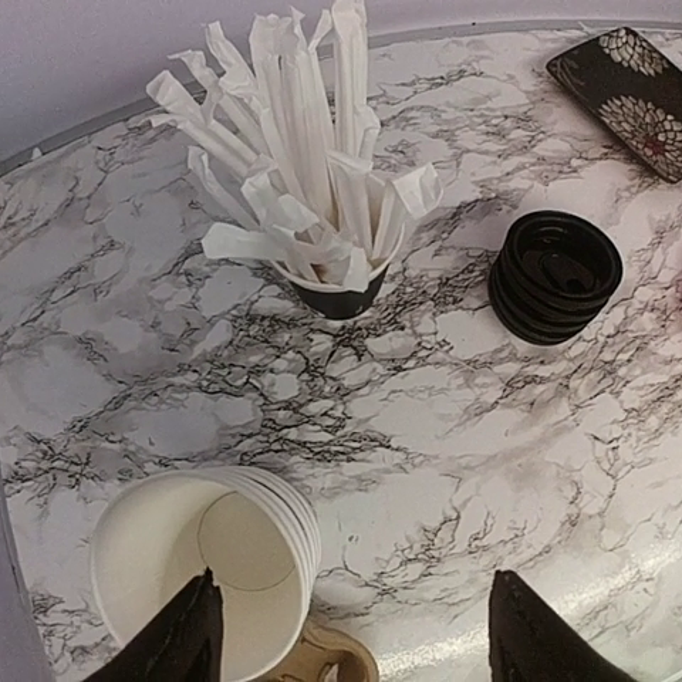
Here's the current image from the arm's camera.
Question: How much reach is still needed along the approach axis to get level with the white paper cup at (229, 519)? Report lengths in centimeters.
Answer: roughly 13.8 centimetres

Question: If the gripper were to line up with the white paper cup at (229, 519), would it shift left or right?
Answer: left

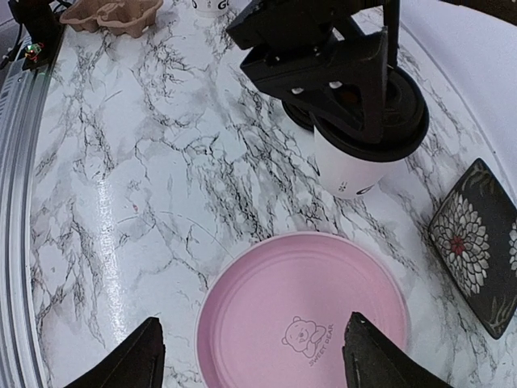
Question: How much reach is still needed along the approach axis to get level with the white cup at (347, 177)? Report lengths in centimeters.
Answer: roughly 13.1 centimetres

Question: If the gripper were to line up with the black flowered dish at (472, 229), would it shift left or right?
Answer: right

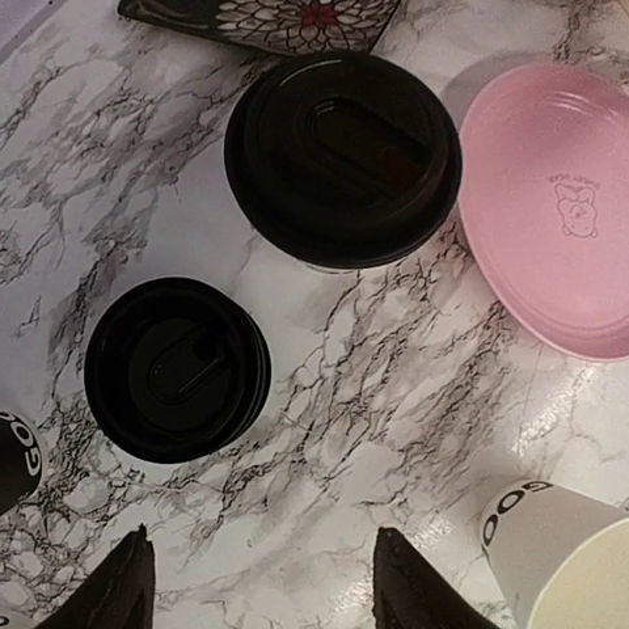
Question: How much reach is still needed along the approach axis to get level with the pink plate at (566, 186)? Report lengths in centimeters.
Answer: roughly 19.0 centimetres

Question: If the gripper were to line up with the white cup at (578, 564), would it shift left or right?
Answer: right

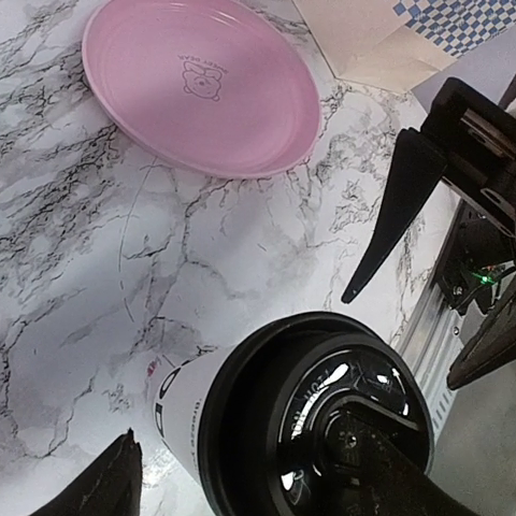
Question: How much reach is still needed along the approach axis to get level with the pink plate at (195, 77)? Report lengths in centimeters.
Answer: roughly 23.4 centimetres

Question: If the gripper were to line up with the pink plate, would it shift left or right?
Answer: left

